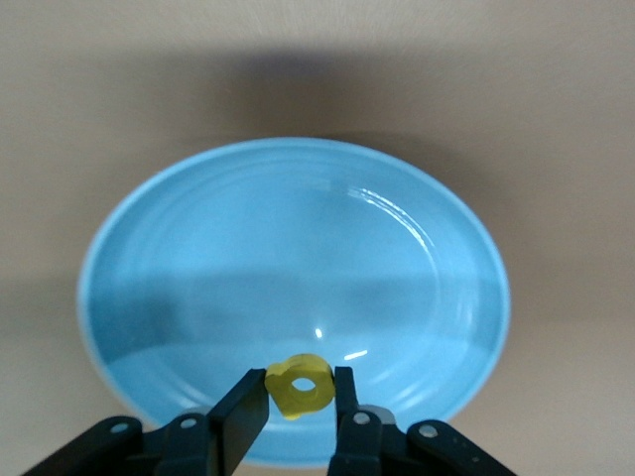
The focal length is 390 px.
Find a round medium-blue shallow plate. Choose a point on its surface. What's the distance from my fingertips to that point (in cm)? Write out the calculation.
Where the fingertips would meet: at (296, 387), depth ≈ 16.4 cm
Round medium-blue shallow plate: at (198, 258), depth ≈ 18.1 cm
Ahead = object depth - fingertip depth = 18.1 - 16.4 = 1.7 cm
Right of the fingertips ≈ -4.7 cm
Down from the fingertips ≈ -5.5 cm
Distance = √(ahead² + right² + down²) = √(1.7² + (-4.7)² + (-5.5)²) = 7.4 cm
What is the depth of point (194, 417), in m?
0.118
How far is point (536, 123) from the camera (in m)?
0.160
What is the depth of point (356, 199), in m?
0.167
